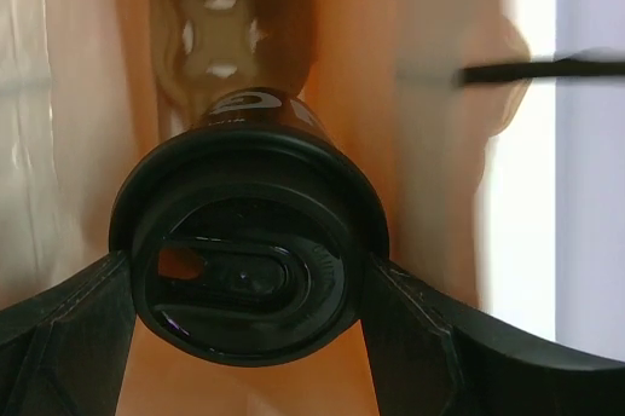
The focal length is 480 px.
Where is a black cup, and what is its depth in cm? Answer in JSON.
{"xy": [249, 227], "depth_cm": 13.4}
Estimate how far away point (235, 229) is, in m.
0.135
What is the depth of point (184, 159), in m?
0.136
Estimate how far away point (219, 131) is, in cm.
13.5
